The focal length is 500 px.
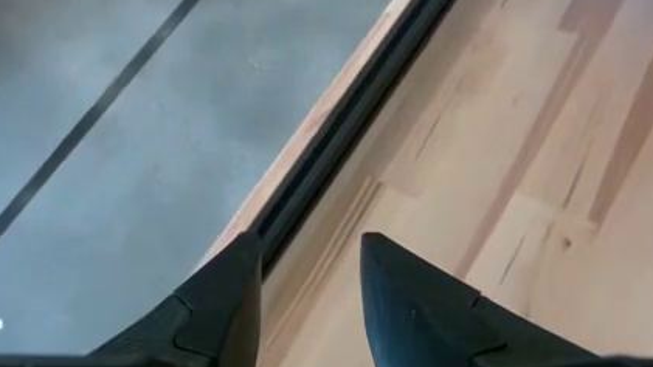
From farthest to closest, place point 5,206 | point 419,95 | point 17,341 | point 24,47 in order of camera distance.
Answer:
1. point 24,47
2. point 5,206
3. point 17,341
4. point 419,95

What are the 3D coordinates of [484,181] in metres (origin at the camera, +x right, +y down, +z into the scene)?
(0.089, -0.001, 0.297)

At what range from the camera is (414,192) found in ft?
0.998

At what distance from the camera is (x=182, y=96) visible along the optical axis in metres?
1.611

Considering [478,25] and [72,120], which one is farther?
[72,120]

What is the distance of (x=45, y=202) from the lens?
5.071 ft

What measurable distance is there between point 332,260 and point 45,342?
134.1cm

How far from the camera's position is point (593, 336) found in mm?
249

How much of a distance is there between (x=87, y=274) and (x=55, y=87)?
2.739 feet

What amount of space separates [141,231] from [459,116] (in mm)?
1261

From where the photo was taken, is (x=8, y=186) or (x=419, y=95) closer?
(x=419, y=95)

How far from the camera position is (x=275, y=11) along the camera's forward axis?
168.5 centimetres

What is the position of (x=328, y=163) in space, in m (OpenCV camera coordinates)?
(0.000, -0.013, 0.312)

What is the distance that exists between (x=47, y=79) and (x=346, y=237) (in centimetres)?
194.5

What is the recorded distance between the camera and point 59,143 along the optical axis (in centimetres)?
165.8

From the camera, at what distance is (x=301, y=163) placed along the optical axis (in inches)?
12.27

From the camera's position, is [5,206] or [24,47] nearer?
[5,206]

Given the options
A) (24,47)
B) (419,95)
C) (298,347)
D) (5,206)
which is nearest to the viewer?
(298,347)

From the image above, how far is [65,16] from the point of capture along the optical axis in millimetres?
2001

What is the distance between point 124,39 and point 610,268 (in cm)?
190.3

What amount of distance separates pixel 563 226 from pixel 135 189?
54.93 inches

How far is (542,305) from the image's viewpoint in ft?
0.854

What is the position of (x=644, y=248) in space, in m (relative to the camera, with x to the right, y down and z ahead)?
(0.154, 0.031, 0.262)
